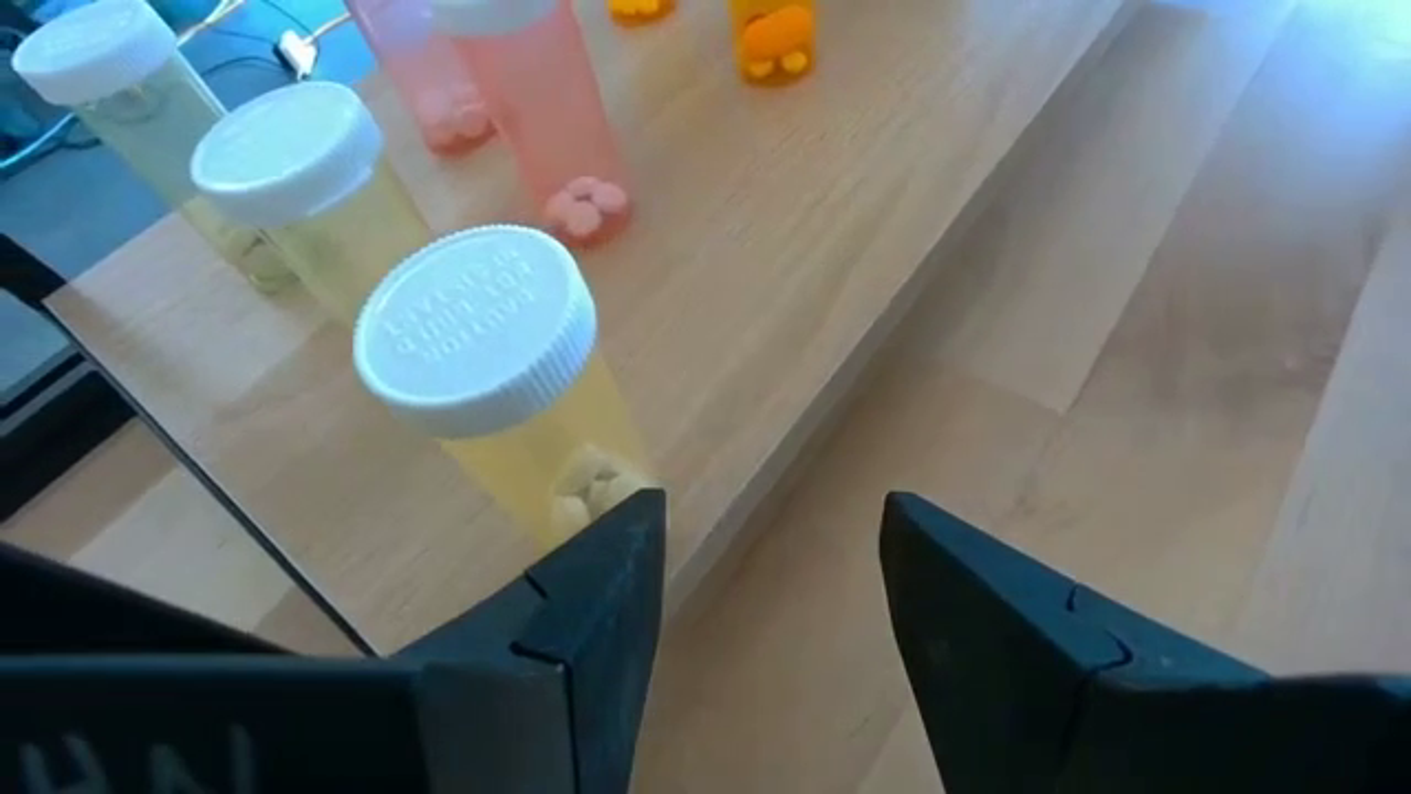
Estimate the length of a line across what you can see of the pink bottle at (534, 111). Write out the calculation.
True span ≈ 2.4 cm
Endpoints: (499, 131), (594, 79)
Apparent span = √((594 - 499)² + (131 - 79)²) = 108 px
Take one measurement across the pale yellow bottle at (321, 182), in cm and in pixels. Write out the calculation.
True span ≈ 2.4 cm
Endpoints: (270, 238), (376, 125)
Apparent span = √((376 - 270)² + (238 - 125)²) = 155 px
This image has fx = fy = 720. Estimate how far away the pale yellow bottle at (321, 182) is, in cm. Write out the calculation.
Depth = focal length × true span / apparent span = 720 × 2.4 / 155 = 11.1 cm
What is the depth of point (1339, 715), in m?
0.037
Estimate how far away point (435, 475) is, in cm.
14.8
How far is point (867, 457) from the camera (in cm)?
18.7
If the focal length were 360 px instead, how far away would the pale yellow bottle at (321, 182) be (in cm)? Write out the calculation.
Depth = focal length × true span / apparent span = 360 × 2.4 / 155 = 5.6 cm
